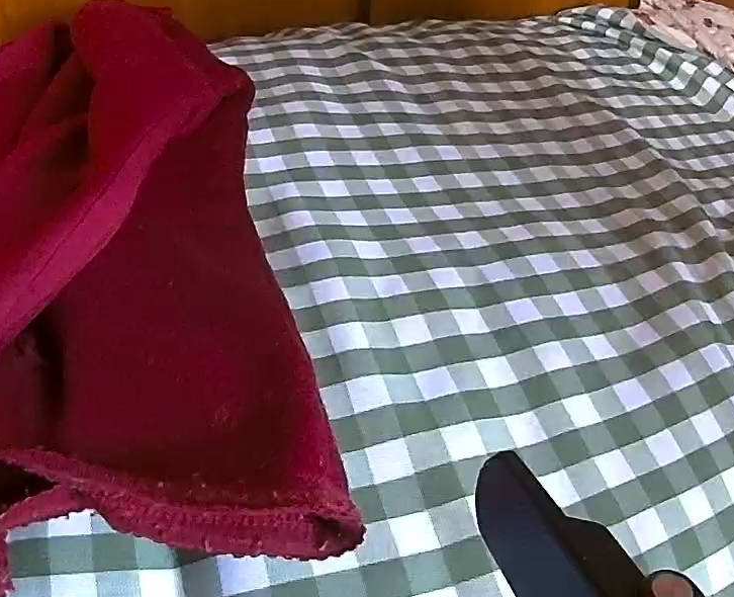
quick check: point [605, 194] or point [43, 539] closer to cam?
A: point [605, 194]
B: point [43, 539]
B

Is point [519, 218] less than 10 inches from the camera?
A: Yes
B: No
B

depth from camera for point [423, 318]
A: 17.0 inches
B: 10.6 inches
B

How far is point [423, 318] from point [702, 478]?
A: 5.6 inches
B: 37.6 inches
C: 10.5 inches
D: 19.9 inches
A

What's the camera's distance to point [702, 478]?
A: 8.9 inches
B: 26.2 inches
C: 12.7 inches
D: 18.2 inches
A

